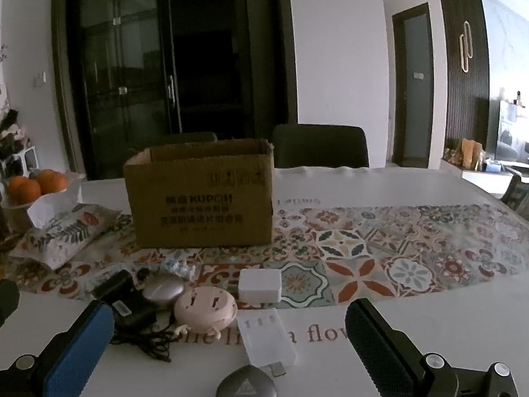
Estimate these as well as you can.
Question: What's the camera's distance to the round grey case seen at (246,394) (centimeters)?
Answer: about 20.4 centimeters

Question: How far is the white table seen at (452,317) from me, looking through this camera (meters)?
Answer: about 0.261 meters

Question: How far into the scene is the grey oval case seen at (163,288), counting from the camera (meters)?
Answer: about 0.338 meters

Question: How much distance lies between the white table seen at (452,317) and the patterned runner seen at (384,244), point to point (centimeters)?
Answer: about 18.9 centimeters

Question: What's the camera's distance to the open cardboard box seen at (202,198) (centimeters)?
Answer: about 41.8 centimeters

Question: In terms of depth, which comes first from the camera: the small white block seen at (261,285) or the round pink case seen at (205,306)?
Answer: the round pink case

